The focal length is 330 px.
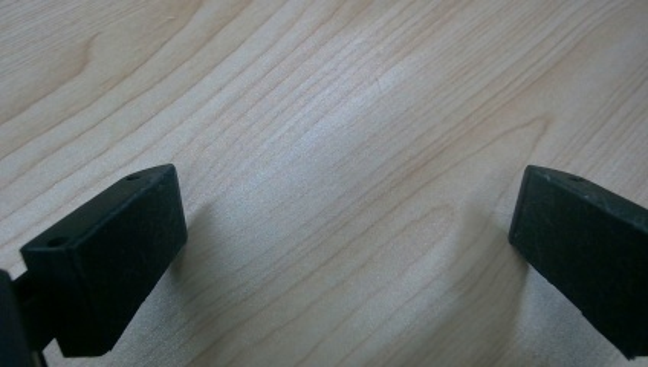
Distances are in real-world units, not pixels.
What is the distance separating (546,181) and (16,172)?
14.8 cm

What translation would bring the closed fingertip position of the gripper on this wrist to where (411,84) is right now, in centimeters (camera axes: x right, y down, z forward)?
(2.1, -3.7, 0.5)

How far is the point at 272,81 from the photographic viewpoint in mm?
116

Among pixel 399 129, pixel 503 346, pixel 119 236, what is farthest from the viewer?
pixel 399 129

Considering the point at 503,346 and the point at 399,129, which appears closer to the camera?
the point at 503,346

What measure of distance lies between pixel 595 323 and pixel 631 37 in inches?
4.83

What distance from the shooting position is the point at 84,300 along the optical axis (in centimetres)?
5.2

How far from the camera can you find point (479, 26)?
0.13 metres

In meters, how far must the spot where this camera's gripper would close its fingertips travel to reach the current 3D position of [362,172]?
0.01

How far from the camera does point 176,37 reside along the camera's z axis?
0.12 meters

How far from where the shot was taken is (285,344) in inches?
3.36

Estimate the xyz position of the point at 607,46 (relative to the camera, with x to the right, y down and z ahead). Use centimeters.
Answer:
(10.7, -5.2, 12.4)

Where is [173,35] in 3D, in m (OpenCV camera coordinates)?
(-0.057, -0.056, 0.124)

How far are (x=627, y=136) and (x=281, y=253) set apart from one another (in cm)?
12.0

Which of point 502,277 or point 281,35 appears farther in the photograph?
point 281,35

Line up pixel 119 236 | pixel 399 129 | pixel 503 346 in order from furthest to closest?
pixel 399 129 > pixel 503 346 > pixel 119 236

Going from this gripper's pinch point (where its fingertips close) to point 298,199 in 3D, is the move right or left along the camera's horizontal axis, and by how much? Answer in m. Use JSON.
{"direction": "left", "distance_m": 0.018}

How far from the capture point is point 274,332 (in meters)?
0.09

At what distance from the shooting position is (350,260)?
94 millimetres

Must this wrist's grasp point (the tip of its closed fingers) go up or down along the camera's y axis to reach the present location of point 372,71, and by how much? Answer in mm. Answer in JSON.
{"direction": "up", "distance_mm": 42}

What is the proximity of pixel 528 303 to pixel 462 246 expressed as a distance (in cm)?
2.2

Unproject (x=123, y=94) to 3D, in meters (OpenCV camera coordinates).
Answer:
(-0.069, -0.031, 0.114)

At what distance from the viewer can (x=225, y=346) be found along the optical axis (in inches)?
3.35

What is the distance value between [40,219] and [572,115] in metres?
0.17

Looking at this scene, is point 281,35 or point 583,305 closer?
point 583,305

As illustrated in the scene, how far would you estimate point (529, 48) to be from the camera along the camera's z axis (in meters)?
0.12
